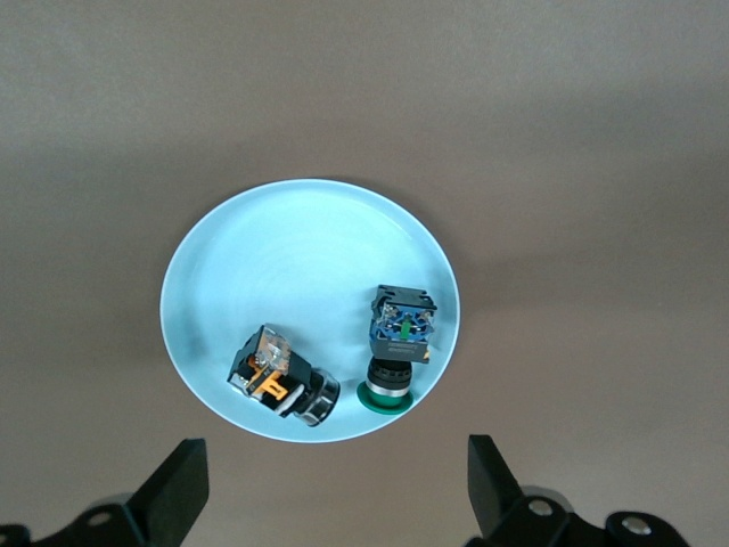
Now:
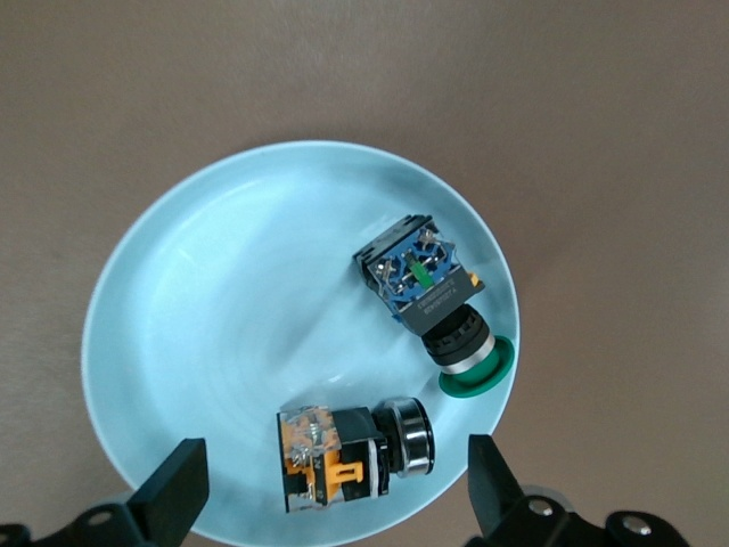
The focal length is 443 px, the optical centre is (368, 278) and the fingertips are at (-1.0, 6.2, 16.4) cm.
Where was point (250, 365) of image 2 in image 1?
[273, 288]
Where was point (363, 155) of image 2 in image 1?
[433, 246]
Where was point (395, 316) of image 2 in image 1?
[371, 335]
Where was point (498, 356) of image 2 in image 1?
[400, 401]
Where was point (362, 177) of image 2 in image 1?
[422, 253]
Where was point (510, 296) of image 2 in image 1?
[434, 378]
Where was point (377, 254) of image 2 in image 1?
[395, 302]
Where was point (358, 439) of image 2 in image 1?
[296, 378]
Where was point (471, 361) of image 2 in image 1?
[385, 392]
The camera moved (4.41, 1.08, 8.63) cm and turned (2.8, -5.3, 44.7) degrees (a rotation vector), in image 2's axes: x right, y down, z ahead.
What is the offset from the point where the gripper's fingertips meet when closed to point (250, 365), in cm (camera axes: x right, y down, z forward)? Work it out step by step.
Same point in image 1: (273, 288)
Lens distortion: small
Corrected for the turn = (273, 288) rotated by (-2.8, 5.3, -44.7) degrees = (353, 356)
Disparity in x = 353 − 250 = 103 px
Pixels from centre = 353 − 368 = -15 px
Depth = (focal length × move right − pixels from centre × move ahead) ÷ disparity = (443 × 4.41 − (-15) × 8.63) ÷ 103 = (1953.63 − (-129.45)) ÷ 103 = 2083.08 ÷ 103 = 20.2 cm
Right of the camera = (x − centre x) × depth ÷ focal length = (250 − 368) × 20.2 ÷ 443 = -5.4 cm
Down from the camera = (y − centre y) × depth ÷ focal length = (365 − 278) × 20.2 ÷ 443 = 4.0 cm
From the fingertips = (right, down, depth) − fingertips = (-5.4, 4.0, 20.2) − (-1.0, 6.2, 16.4) = (-4.4, -2.2, 3.8) cm
Between the fingers? no
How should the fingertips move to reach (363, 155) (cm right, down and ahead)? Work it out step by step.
Same point in image 1: (433, 246)
Lens distortion: small
Corrected for the turn = (433, 246) rotated by (-2.8, 5.3, -44.7) degrees = (437, 213)
Disparity in x = 437 − 363 = 74 px
Pixels from centre = 437 − 368 = 69 px
Depth = (focal length × move right − pixels from centre × move ahead) ÷ disparity = (443 × 4.41 − 69 × 8.63) ÷ 74 = (1953.63 − 595.47) ÷ 74 = 1358.16 ÷ 74 = 18.4 cm
Right of the camera = (x − centre x) × depth ÷ focal length = (363 − 368) × 18.4 ÷ 443 = -0.2 cm
Down from the camera = (y − centre y) × depth ÷ focal length = (155 − 278) × 18.4 ÷ 443 = -5.1 cm
From the fingertips = (right, down, depth) − fingertips = (-0.2, -5.1, 18.4) − (-1.0, 6.2, 16.4) = (0.8, -11.3, 2.0) cm
Between the fingers? no
